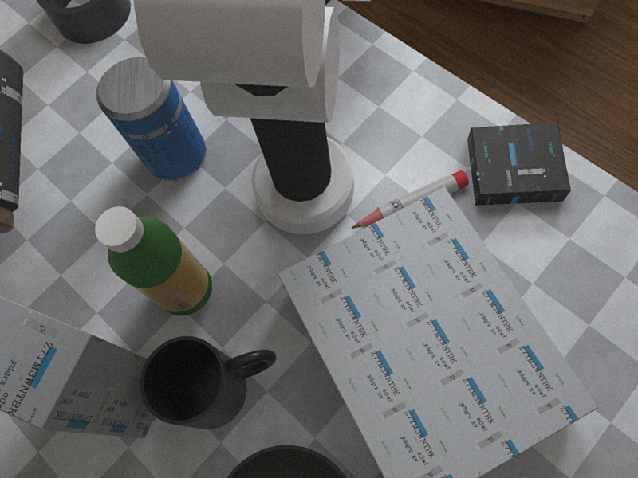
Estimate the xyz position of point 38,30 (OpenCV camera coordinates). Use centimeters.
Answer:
(-33.8, -25.1, 67.8)

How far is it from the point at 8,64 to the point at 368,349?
1.229 ft

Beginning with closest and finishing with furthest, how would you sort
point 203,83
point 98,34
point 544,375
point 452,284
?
point 203,83 → point 544,375 → point 452,284 → point 98,34

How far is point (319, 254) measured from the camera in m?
0.475

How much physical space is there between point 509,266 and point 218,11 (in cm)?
36.8

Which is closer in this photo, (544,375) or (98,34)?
(544,375)

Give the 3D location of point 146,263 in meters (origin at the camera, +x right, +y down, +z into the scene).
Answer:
(-0.129, 0.018, 0.421)

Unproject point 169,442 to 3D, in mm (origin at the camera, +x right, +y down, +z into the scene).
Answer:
(-131, 178, 492)

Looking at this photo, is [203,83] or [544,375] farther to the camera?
[544,375]

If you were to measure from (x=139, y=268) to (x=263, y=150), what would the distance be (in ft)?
0.444

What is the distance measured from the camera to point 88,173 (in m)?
0.599

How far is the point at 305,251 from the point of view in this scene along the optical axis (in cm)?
54.5

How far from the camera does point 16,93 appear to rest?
47.1 cm

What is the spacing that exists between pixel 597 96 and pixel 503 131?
4.176ft

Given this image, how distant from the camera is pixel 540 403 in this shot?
0.418 m

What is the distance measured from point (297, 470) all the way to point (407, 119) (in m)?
0.357

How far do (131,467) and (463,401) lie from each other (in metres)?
0.288

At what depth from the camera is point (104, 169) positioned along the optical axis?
0.599 metres

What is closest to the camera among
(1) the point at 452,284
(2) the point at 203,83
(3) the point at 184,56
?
(3) the point at 184,56

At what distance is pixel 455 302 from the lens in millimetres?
451

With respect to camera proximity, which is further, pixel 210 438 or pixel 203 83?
pixel 210 438

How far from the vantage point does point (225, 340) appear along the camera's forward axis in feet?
1.708

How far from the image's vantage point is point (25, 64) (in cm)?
66.1
